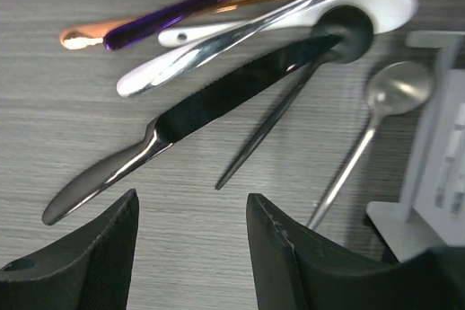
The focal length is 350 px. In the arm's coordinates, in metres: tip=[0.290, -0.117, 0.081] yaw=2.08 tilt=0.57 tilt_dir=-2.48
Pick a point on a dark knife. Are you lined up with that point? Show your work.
Dark knife: at (237, 86)
Where the gripper would land: (208, 150)
Gap right in the image: about 0.016 m
Gap up in the image: about 0.039 m
Image right, in the arm's axes = (cos(yaw), sin(yaw)) = (cos(2.08), sin(2.08)) = (-0.487, 0.873)
Image up, in the arm's axes = (-sin(yaw), cos(yaw)) = (-0.873, -0.487)
Move = gap right * image right + gap up * image up = 0.016 * (-0.487, 0.873) + 0.039 * (-0.873, -0.487) = (-0.042, -0.005) m
Goal = tip + move = (0.290, -0.117) + (-0.042, -0.005) = (0.248, -0.122) m
Length of the move = sqrt((-0.042)^2 + (-0.005)^2) = 0.042 m
Lined up (within 0.02 m)? 0.042 >= 0.02, so no
